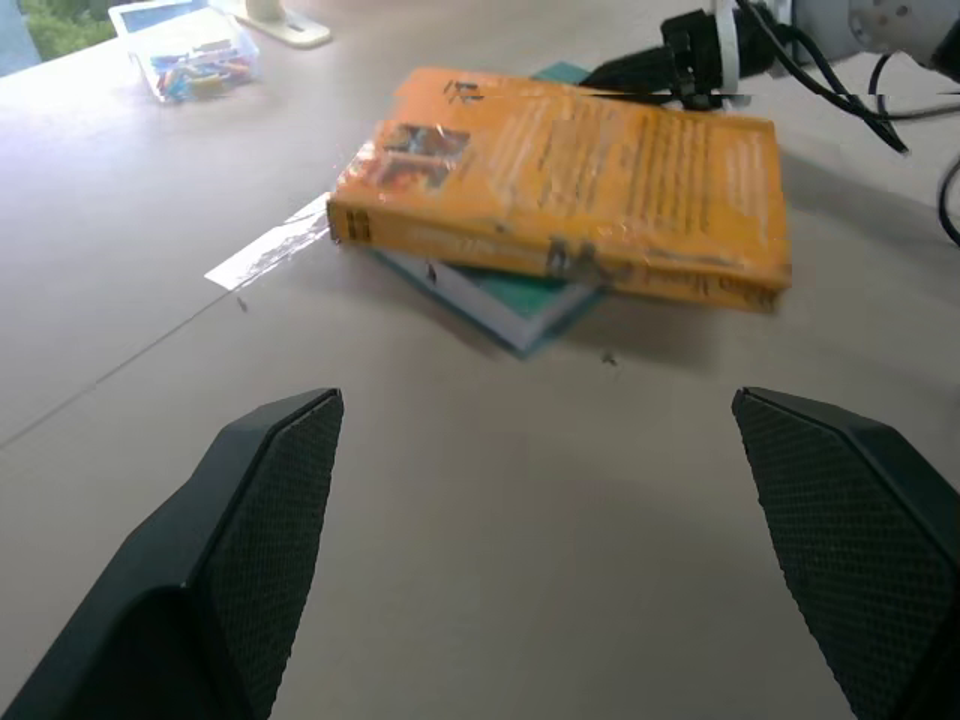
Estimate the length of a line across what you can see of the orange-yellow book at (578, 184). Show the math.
True size: about 22.8 cm
Edge pixels: (362, 149), (785, 219)
Size in pixels = sqrt((785 - 362)^2 + (219 - 149)^2) = 429 px
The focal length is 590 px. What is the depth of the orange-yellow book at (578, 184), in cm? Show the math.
Distance = focal length * true size / size in pixels = 590 * 22.8 / 429 = 31.4 cm
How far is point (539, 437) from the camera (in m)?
0.265
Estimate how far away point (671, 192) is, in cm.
31.0
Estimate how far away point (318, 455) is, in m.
0.088
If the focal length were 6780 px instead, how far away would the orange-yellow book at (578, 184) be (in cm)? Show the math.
Distance = focal length * true size / size in pixels = 6780 * 22.8 / 429 = 360.3 cm
